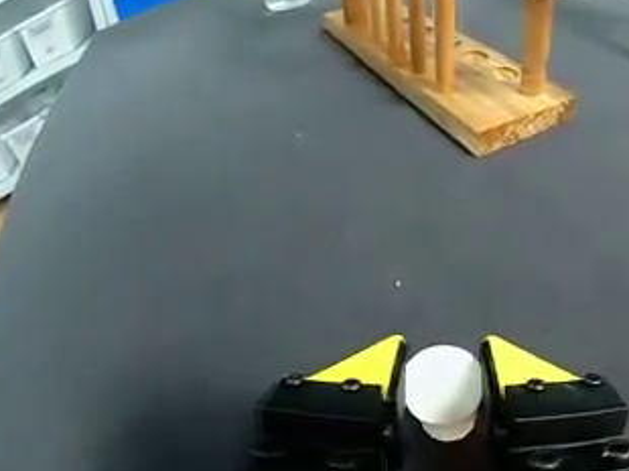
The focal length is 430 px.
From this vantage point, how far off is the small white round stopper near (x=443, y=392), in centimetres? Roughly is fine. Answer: Estimated at 9 cm.
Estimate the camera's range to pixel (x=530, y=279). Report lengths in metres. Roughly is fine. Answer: Roughly 0.14 m.
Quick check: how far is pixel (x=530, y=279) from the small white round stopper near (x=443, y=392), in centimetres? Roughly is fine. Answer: I get 7 cm.
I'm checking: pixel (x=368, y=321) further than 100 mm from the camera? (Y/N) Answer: Y
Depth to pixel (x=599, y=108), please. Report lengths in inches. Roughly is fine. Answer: Roughly 8 in from the viewpoint.
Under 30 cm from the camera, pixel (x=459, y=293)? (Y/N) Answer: Y
